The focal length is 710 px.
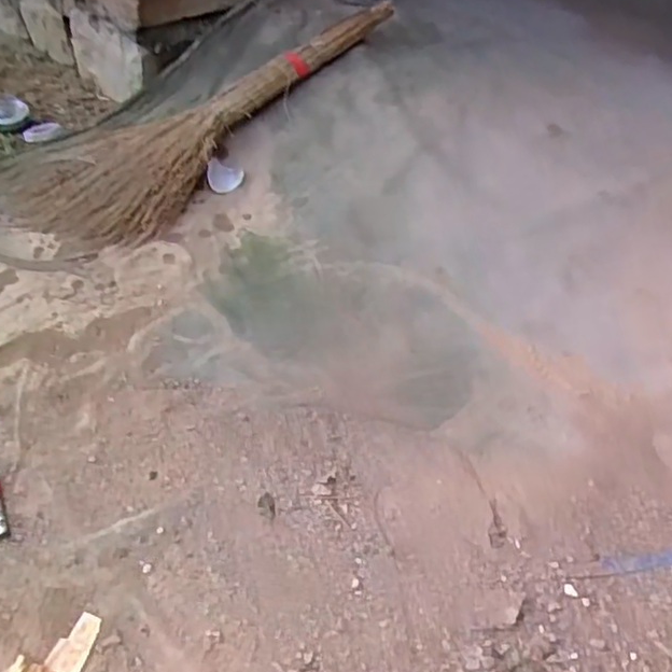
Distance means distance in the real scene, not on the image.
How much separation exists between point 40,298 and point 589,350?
0.691 m

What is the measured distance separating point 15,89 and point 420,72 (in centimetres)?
72.7

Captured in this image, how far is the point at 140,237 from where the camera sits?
1.013 m

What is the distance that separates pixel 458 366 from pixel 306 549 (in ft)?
1.004

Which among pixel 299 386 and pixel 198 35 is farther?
pixel 198 35

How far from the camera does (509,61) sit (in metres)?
1.265

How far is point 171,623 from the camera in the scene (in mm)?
638

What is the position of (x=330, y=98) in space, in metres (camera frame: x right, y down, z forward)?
(-0.010, -0.386, 1.149)

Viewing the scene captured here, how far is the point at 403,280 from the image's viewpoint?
969 mm

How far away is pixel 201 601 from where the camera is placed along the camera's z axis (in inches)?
25.74

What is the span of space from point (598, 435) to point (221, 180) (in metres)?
0.671

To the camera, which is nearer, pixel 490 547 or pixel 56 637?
pixel 56 637

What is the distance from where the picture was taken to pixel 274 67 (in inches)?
45.32

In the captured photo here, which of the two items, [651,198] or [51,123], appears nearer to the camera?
[651,198]

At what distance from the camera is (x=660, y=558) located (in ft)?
2.344

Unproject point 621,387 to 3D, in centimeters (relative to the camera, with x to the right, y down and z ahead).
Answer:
(33.7, 6.0, 83.0)

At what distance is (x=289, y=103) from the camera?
3.800ft

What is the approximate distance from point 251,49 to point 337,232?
0.479 metres

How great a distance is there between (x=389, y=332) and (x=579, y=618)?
15.99 inches

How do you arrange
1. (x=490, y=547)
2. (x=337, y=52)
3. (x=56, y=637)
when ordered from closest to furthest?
(x=56, y=637), (x=490, y=547), (x=337, y=52)

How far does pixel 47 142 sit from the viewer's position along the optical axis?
1200mm

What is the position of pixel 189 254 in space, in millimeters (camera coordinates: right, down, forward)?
(-209, -116, 1016)

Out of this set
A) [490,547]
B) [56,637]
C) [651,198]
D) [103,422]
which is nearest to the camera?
[56,637]
